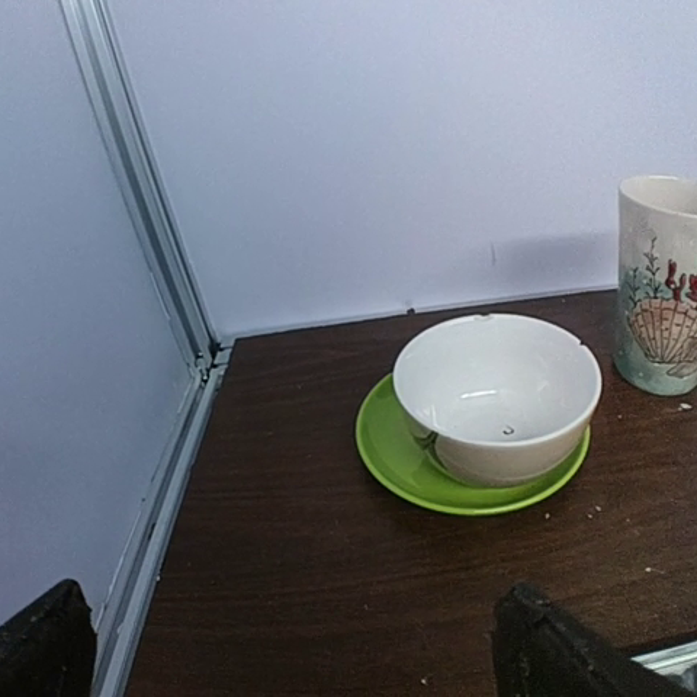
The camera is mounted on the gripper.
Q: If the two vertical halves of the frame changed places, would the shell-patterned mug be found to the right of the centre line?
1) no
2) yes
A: 1
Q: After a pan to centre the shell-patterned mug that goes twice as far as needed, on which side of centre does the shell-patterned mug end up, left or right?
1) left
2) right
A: 1
